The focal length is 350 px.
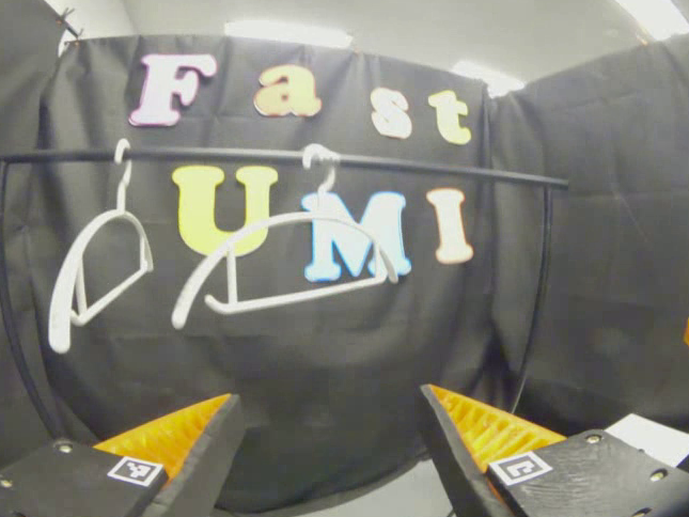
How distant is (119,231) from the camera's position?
0.833 metres

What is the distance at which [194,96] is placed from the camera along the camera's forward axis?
94.5cm

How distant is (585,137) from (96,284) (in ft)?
5.542

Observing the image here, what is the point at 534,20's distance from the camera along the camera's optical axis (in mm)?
2026

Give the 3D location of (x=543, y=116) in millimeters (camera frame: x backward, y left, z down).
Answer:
(-1107, -825, -625)

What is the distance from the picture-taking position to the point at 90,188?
792 mm

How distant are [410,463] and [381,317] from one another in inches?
30.84

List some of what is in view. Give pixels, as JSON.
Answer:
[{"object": "black rail", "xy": [393, 161]}]

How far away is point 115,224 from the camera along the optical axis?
0.830 metres

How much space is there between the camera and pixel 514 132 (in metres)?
1.269

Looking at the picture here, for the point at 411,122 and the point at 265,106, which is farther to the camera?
the point at 411,122

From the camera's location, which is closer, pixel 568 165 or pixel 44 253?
pixel 44 253

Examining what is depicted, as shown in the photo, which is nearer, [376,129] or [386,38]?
[376,129]

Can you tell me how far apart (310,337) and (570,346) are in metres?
0.923

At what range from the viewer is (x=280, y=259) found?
40.94 inches

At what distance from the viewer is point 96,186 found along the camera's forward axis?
2.637ft

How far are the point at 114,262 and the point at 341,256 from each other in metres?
0.704

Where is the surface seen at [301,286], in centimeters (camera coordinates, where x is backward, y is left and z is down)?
(-105.3, 13.2, 10.1)
